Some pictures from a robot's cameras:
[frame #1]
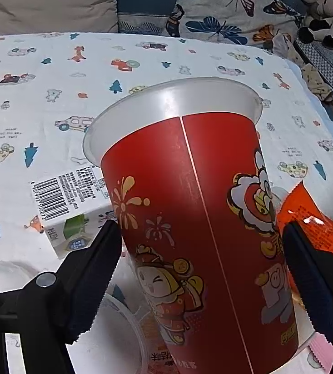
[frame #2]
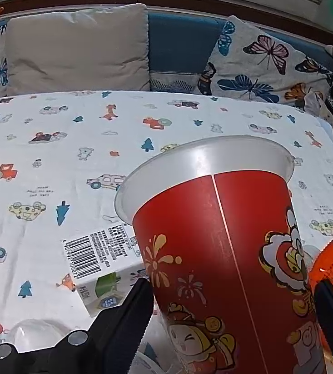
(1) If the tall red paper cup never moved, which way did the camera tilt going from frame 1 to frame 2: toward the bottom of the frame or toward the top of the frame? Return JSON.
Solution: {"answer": "toward the top of the frame"}
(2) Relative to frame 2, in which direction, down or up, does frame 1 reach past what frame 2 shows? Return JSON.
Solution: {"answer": "down"}
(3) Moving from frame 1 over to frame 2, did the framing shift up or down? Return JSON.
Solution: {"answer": "up"}
